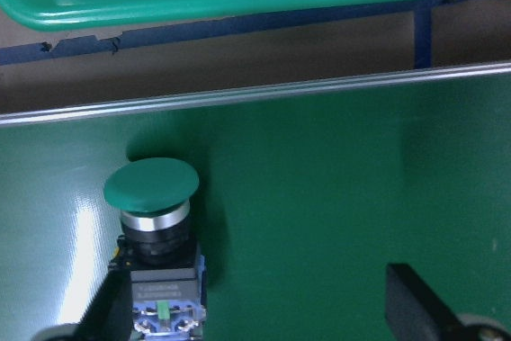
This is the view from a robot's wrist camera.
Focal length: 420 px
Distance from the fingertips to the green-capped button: 6cm.
